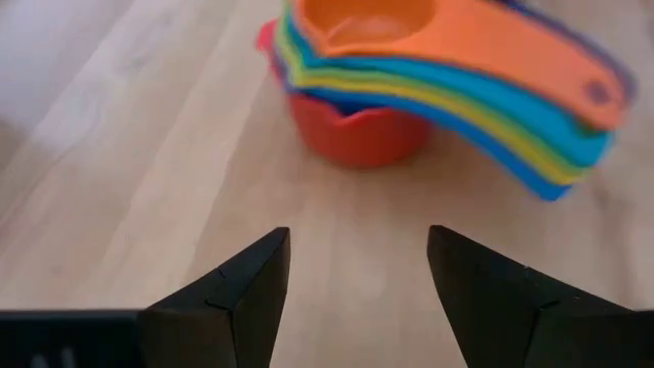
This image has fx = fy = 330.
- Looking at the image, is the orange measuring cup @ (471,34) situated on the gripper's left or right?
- The answer is right.
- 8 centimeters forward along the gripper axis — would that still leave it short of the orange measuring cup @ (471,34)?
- No.
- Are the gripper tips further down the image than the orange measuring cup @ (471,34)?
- Yes.
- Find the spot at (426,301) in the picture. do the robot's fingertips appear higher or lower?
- The robot's fingertips are higher in the picture.
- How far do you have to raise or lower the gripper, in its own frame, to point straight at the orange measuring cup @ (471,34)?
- It's 6.7 centimeters up.
